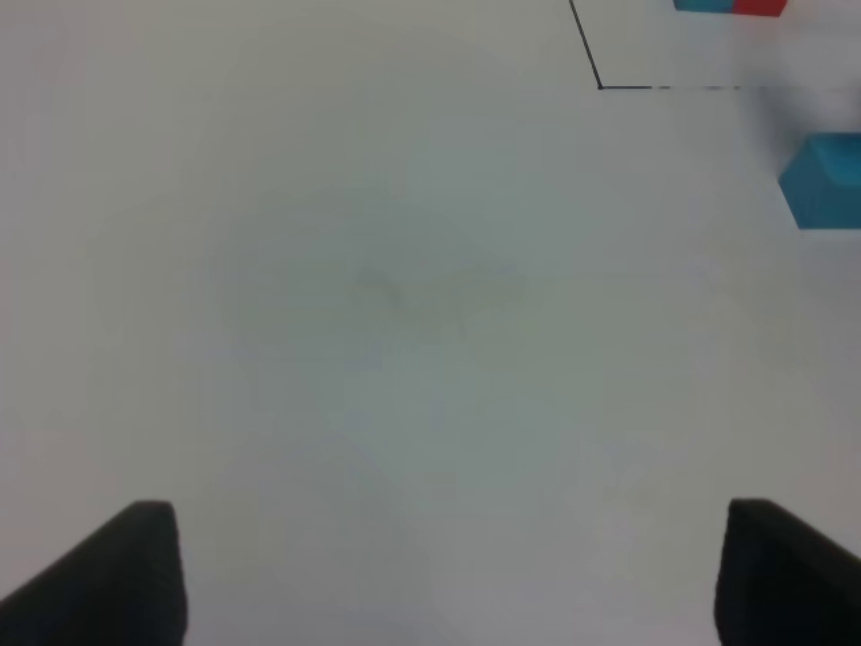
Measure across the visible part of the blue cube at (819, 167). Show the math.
Real size ≈ 5.3 cm
Edges: (819, 133), (819, 228)
Size in pixels = 228 - 133 = 95 px
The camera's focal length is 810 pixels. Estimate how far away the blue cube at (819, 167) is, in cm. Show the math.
Distance from the camera = focal length · real size / size in pixels = 810 · 5.3 / 95 = 45.2 cm
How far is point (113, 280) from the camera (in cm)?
40.1
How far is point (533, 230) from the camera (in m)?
0.450
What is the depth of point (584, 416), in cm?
38.3
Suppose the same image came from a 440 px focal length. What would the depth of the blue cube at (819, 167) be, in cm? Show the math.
Distance from the camera = focal length · real size / size in pixels = 440 · 5.3 / 95 = 24.5 cm
